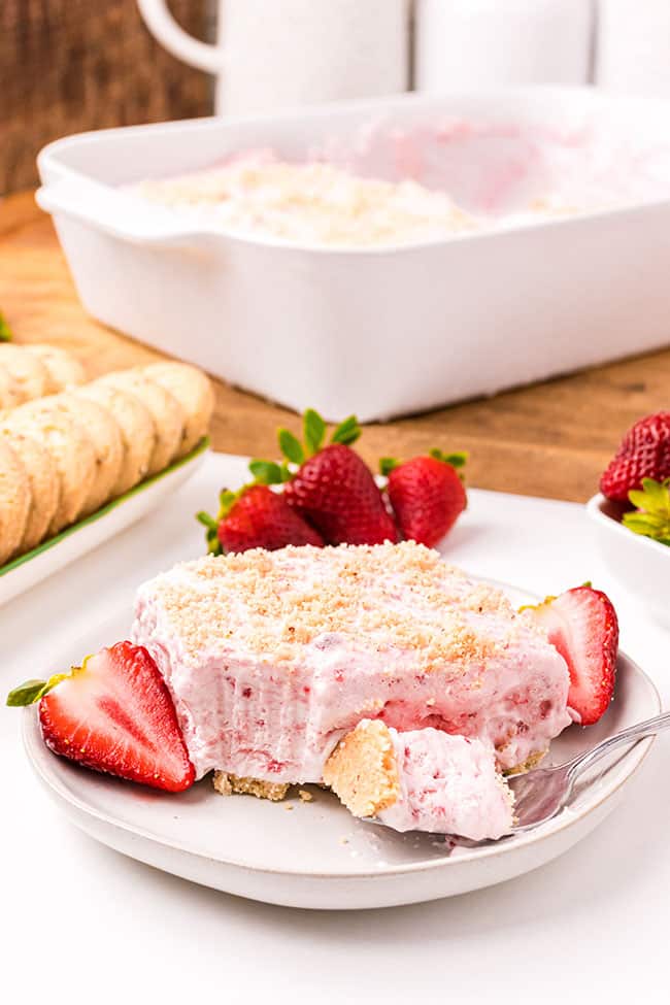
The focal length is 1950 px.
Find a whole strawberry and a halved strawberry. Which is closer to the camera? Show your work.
Whole strawberry: pixel (334, 484), depth ≈ 62.0 cm
Halved strawberry: pixel (114, 718), depth ≈ 48.1 cm
Comparison: 48.1 < 62.0
Answer: halved strawberry
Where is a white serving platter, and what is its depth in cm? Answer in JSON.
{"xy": [322, 824], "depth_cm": 47.6}
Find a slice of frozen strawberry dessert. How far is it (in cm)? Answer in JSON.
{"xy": [343, 656], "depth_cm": 47.8}
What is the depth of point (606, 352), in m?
0.804
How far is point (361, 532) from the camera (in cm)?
62.2
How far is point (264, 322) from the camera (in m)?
0.727
